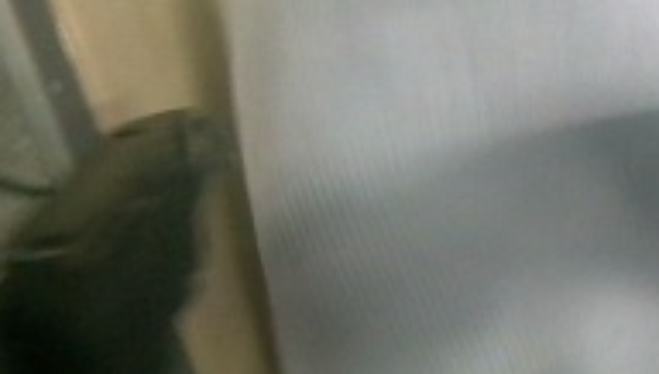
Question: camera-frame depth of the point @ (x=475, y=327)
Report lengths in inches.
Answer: 5.6 inches

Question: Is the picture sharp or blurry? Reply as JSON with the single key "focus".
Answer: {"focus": "blurry"}

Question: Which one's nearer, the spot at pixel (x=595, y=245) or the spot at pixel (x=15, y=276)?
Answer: The spot at pixel (x=15, y=276)

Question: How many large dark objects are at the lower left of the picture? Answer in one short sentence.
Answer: There is one large dark object at the lower left.

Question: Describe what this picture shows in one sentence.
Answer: A pale grey, finely ribbed surface with a shadow across it fills the right side, with a dark object in front of a tan surface on the left.

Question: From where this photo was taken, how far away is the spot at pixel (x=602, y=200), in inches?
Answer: 5.5 inches

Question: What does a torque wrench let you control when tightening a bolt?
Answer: How much turning force is applied

